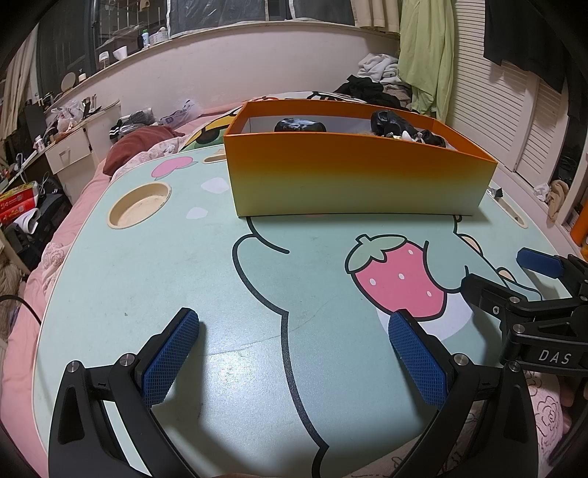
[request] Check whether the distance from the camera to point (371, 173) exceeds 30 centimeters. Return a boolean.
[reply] False
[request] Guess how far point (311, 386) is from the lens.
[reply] 9.1 centimeters
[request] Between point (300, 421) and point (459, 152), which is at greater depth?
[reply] Point (459, 152)
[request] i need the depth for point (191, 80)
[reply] 99.0 centimeters
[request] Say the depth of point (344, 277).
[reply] 13.6 centimeters
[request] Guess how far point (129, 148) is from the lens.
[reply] 65.3 centimeters
